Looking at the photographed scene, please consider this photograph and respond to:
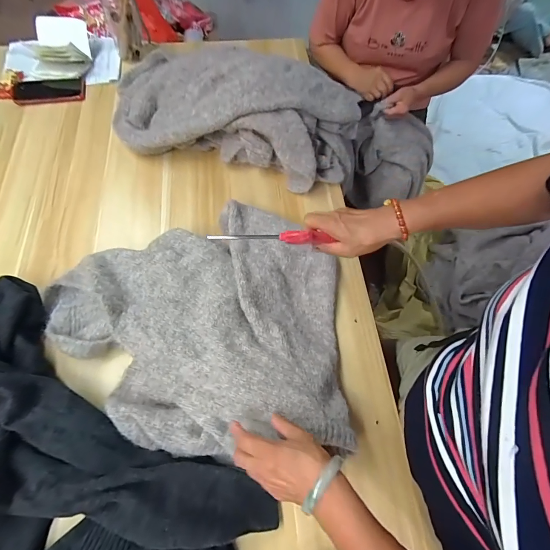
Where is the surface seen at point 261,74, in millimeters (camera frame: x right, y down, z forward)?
(-27, -409, 617)

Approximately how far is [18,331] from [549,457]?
675 millimetres

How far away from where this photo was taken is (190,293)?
0.545 metres

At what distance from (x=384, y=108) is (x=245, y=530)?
950 millimetres

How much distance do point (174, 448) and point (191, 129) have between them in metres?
0.606

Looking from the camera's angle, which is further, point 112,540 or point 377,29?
point 377,29

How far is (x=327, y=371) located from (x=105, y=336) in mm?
376

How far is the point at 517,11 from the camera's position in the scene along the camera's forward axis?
5.977 feet

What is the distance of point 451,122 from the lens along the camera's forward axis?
173.4cm

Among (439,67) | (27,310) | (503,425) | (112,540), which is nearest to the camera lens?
(503,425)

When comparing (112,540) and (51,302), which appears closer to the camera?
(112,540)

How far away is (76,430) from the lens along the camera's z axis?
45.2 cm

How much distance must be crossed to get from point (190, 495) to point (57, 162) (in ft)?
2.433

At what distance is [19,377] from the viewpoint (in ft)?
1.457

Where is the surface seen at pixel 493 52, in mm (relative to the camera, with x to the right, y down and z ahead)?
(1331, -1354, 1848)

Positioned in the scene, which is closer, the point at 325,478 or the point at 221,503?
the point at 325,478

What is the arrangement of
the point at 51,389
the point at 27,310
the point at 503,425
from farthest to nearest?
the point at 27,310 → the point at 51,389 → the point at 503,425

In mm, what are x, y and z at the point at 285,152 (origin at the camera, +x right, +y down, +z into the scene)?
(22, -265, 656)

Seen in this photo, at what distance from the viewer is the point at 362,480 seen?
465mm

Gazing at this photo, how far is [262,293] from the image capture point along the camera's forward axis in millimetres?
547

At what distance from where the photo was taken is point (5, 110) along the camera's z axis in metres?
0.744

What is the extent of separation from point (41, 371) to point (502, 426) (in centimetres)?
63.0

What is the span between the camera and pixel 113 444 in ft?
1.493
